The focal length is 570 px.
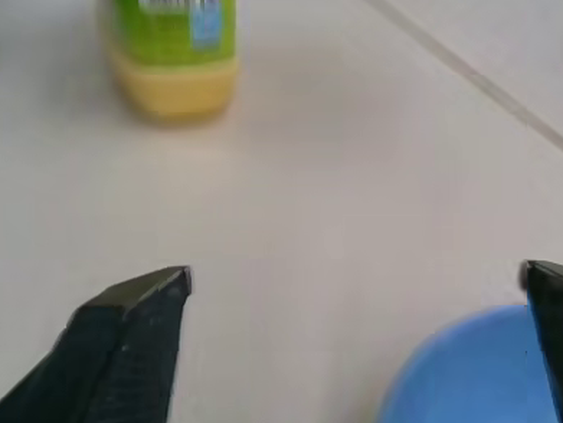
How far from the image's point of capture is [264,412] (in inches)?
7.56

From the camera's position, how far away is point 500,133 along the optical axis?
0.35 meters

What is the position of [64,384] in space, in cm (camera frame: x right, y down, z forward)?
(-2.4, 1.9, 6.4)

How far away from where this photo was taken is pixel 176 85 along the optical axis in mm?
306

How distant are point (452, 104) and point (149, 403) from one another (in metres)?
0.35

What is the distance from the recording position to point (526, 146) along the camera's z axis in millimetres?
343

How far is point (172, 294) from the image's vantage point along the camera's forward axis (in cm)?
9.4

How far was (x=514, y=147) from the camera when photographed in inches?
13.47

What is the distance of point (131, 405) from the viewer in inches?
2.78

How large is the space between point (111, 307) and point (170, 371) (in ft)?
0.06

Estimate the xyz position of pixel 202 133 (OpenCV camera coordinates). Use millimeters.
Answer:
(-43, -43, 324)

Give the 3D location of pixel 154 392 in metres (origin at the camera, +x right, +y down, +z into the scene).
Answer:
(-0.017, 0.025, 0.080)

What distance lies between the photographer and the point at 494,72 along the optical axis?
1.386 feet

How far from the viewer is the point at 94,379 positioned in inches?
2.53
